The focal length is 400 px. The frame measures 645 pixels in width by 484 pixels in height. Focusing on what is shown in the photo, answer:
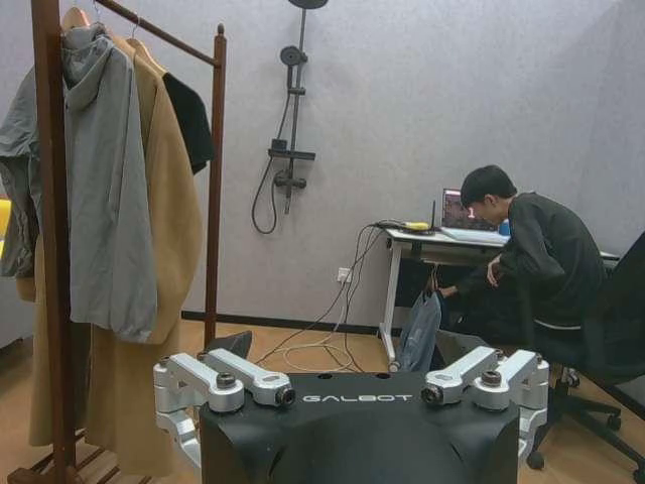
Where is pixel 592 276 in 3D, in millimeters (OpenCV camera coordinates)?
(1034, 116, 1518)

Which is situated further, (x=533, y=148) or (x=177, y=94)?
(x=533, y=148)

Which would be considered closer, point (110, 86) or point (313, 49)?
point (110, 86)

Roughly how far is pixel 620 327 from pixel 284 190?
5.859 ft

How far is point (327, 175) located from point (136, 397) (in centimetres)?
171.6

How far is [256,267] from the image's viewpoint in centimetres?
252.8

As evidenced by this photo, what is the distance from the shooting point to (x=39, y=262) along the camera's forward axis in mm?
1057

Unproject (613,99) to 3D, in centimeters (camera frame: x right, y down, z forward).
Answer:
(165.7, -84.5, 225.5)

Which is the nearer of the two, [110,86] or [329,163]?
[110,86]

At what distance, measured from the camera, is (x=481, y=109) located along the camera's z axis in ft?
7.803

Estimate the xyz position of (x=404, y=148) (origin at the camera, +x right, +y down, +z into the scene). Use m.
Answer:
(0.491, -0.596, 2.412)

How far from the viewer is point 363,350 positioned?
237.6 cm

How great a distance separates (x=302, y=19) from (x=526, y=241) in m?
1.695

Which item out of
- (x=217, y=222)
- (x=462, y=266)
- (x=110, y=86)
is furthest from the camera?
(x=462, y=266)

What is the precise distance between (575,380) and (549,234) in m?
1.041

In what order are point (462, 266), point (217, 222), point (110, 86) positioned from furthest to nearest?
point (462, 266)
point (217, 222)
point (110, 86)

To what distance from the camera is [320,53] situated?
2310mm

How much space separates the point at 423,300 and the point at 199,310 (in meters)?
1.443

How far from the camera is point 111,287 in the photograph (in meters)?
0.912

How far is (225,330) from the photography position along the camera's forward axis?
2.405 m

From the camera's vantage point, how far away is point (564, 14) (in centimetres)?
229.0

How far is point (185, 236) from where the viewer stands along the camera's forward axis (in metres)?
0.956

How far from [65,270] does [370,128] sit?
1.862m
